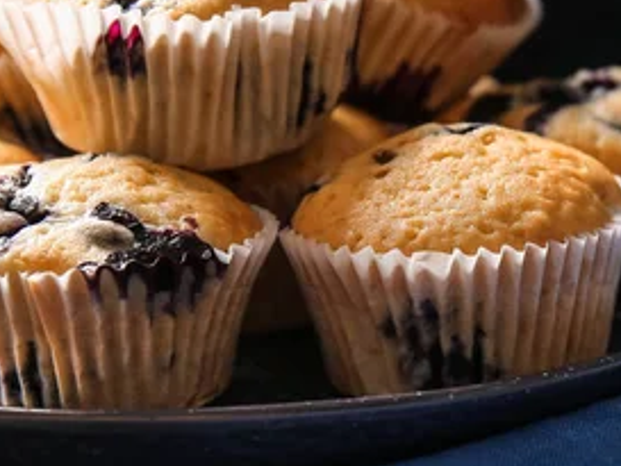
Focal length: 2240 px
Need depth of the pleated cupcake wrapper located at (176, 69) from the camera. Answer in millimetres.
406 mm.

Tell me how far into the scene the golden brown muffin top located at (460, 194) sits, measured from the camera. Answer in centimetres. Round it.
41 cm.

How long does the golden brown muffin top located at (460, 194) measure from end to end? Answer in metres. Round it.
0.06 m.

